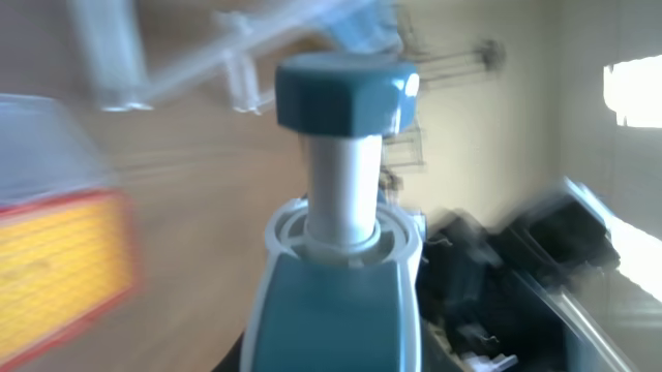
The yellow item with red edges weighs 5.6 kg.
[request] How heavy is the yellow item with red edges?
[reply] 5.6 kg
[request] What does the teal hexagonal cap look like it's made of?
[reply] Probably plastic
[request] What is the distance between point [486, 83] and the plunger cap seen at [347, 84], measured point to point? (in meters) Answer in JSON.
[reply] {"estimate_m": 3.53}
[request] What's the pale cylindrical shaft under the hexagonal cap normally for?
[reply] It joins the cap to the body below and holds it up.
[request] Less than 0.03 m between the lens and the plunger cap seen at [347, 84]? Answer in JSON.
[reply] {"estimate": false}
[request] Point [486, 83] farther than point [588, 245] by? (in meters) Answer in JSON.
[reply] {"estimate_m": 2.89}
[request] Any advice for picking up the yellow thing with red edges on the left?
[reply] Grip it gently by opposite sides and keep it level in case something is inside.
